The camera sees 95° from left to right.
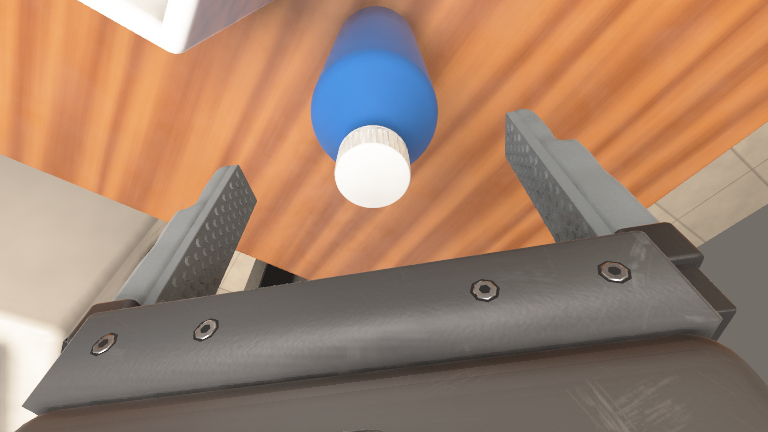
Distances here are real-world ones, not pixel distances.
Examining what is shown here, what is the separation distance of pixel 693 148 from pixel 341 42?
442mm

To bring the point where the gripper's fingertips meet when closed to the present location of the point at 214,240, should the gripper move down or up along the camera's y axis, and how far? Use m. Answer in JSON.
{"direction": "down", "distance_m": 0.032}

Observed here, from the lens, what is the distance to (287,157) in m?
0.428

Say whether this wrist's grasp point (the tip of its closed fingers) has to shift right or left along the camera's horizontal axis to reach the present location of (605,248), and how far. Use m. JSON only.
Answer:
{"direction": "right", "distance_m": 0.044}

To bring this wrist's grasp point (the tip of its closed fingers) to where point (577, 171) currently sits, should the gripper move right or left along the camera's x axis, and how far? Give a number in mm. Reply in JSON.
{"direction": "right", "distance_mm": 60}

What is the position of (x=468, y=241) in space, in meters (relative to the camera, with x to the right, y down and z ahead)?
(0.122, 0.037, 0.515)

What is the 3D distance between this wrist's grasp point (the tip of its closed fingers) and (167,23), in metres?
0.114

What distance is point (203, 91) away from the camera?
0.379 meters

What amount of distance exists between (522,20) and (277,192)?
1.097 ft

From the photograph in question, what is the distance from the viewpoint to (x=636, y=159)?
434mm

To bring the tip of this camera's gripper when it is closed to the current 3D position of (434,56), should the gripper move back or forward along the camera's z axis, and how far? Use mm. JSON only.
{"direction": "forward", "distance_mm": 209}

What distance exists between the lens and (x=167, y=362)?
61 millimetres

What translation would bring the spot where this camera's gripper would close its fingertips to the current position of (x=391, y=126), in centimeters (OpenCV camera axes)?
(0.9, -2.2, 3.3)

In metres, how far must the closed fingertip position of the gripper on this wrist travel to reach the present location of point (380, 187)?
0.022

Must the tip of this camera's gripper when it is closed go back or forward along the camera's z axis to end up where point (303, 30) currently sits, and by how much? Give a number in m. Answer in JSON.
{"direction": "forward", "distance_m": 0.193}

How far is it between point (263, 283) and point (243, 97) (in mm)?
789

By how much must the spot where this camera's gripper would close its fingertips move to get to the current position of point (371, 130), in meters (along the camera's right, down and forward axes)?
(-0.001, -0.016, 0.016)

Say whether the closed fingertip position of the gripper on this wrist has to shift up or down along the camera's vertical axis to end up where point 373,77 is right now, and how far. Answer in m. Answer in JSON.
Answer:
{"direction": "up", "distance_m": 0.050}

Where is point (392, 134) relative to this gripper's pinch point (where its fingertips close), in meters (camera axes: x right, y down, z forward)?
(0.009, -0.015, 0.018)

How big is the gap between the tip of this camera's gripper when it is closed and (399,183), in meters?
0.023
